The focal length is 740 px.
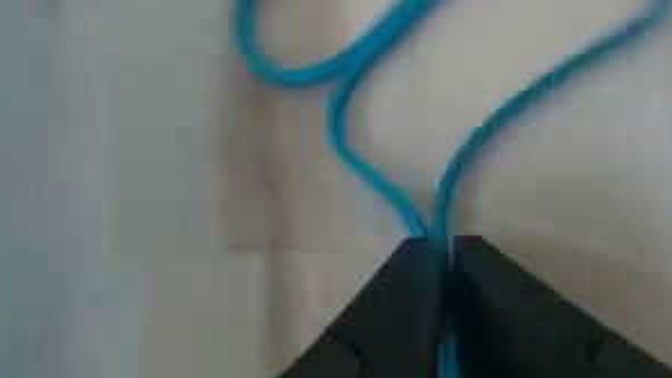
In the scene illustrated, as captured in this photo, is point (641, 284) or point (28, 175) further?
point (28, 175)

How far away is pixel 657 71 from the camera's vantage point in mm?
106

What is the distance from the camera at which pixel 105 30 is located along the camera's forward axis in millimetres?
128

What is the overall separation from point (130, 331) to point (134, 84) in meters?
0.041

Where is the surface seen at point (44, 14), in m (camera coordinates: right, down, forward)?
(-0.052, -0.031, 0.131)

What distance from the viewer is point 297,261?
0.383 ft

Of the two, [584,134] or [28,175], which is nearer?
[584,134]

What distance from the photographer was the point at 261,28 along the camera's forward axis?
0.401 feet

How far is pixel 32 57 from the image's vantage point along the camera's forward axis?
13.1 cm

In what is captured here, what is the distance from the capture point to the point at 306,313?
11.5cm

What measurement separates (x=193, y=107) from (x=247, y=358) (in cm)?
4.2

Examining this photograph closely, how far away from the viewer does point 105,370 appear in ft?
0.399

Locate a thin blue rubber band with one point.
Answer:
[428,23]

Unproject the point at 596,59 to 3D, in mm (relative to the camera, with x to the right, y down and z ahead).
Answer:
(40, -20, 108)

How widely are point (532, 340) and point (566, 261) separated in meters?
0.037

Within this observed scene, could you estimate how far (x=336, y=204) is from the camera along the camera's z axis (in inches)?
4.58

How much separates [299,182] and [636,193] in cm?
5.2
